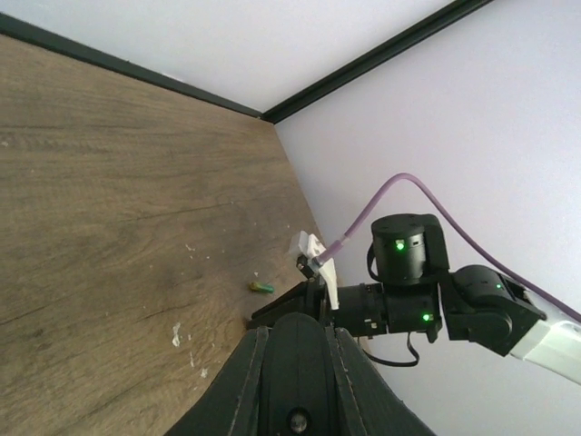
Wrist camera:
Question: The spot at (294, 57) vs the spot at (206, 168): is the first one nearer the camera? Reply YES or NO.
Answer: NO

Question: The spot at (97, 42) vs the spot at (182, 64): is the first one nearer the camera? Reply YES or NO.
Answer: YES

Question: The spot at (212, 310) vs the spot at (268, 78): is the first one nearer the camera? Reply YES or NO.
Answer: YES

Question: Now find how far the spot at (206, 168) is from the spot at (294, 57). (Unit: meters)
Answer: 0.295

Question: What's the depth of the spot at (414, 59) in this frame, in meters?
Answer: 0.727

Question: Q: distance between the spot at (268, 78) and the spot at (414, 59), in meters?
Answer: 0.308

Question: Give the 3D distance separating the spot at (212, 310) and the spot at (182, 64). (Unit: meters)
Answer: 0.354

